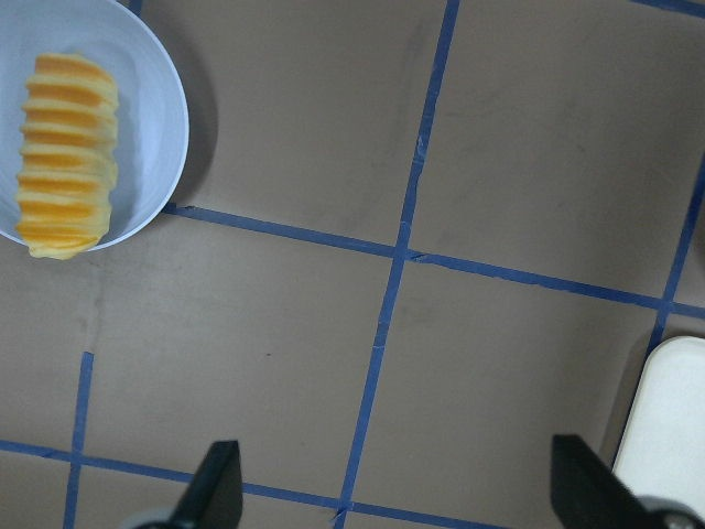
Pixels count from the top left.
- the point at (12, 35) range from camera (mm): 394
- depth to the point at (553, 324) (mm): 446
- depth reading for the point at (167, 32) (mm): 403
